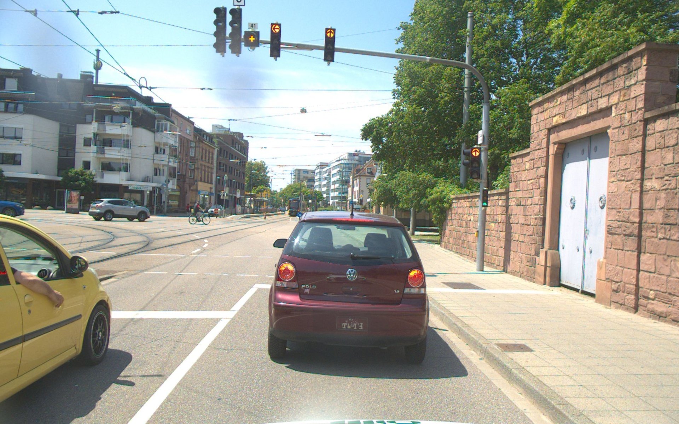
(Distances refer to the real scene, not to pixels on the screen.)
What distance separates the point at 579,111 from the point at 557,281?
342 centimetres

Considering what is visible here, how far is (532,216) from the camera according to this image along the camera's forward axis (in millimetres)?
13057

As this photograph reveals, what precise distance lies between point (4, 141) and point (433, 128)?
55.5m

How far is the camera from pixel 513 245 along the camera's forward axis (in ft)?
47.5

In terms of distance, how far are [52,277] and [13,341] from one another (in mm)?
1047

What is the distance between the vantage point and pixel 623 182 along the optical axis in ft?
29.9

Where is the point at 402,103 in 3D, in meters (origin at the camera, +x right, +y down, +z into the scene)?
(2.70, -4.68, 26.69)

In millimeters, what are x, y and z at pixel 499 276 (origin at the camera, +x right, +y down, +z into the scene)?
(3716, 1554, 13722)

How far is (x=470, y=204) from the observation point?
62.8 ft

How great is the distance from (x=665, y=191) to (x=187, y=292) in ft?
25.0

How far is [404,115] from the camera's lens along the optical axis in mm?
25950

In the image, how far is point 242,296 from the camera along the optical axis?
374 inches

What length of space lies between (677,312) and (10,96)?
7138cm

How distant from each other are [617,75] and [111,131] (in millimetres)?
67739

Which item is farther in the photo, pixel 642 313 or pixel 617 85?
pixel 617 85

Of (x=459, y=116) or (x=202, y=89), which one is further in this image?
(x=459, y=116)

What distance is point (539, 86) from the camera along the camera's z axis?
2386 cm

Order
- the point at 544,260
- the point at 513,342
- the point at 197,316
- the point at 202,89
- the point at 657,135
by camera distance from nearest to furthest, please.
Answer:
the point at 513,342 < the point at 197,316 < the point at 657,135 < the point at 544,260 < the point at 202,89

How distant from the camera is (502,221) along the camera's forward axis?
51.1 feet

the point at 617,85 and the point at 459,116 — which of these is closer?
the point at 617,85

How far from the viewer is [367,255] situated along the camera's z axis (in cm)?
540

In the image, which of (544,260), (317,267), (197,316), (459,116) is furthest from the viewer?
(459,116)

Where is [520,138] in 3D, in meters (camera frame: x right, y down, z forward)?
(7.02, -2.66, 22.83)
